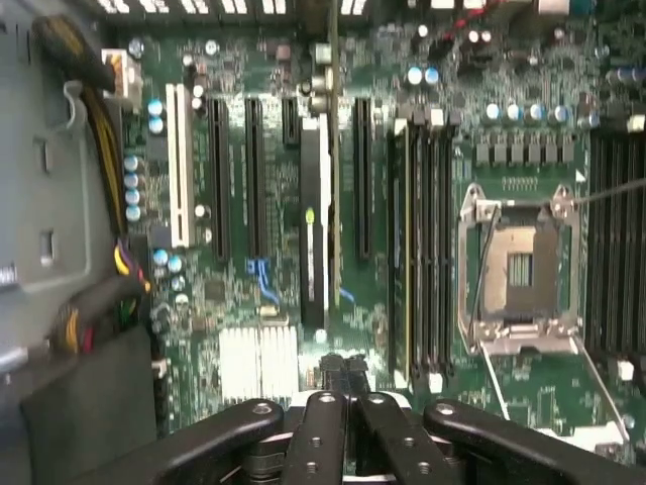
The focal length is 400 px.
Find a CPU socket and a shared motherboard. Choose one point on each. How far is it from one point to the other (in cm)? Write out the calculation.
CPU socket: pixel (528, 295), depth ≈ 24.0 cm
Shared motherboard: pixel (370, 192), depth ≈ 22.8 cm
Gap in the image plane ≈ 11.5 cm
Depth gap = 24.0 - 22.8 = 1.2 cm
Straight-line distance = √(gap in the image plane² + depth gap²) = √(11.5² + 1.2²) = 11.6 cm
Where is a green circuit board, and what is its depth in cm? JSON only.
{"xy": [218, 323], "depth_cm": 23.2}
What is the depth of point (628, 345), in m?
0.24
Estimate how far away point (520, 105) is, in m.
0.23
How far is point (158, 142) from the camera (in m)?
0.22
